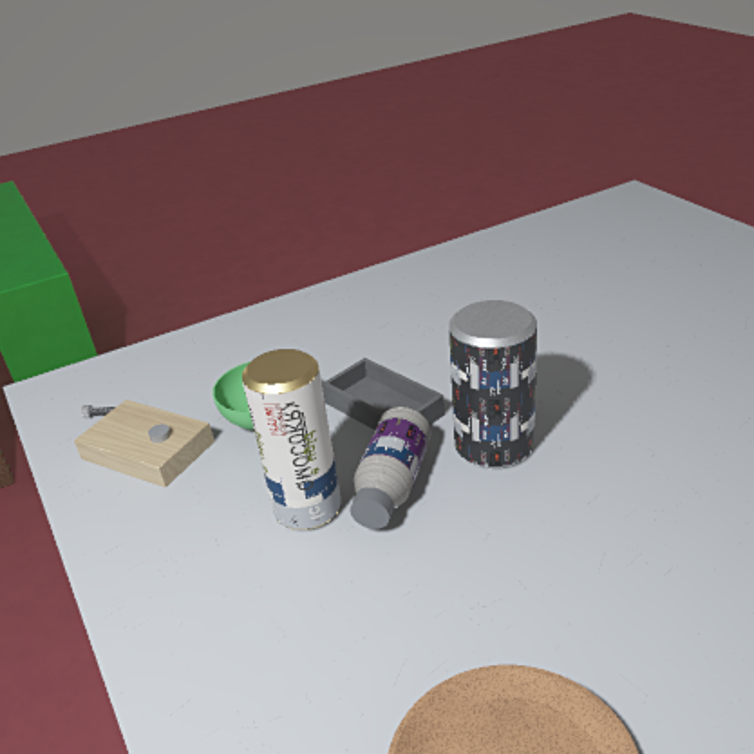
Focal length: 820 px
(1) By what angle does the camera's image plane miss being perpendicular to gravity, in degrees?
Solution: 56
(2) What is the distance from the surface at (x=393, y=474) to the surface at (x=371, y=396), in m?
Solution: 0.16
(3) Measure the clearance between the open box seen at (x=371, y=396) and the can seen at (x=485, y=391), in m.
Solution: 0.03
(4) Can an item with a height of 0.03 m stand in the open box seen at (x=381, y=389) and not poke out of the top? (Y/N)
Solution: N
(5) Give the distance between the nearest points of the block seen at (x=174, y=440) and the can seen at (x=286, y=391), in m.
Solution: 0.10
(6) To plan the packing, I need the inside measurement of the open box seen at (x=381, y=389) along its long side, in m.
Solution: 0.09
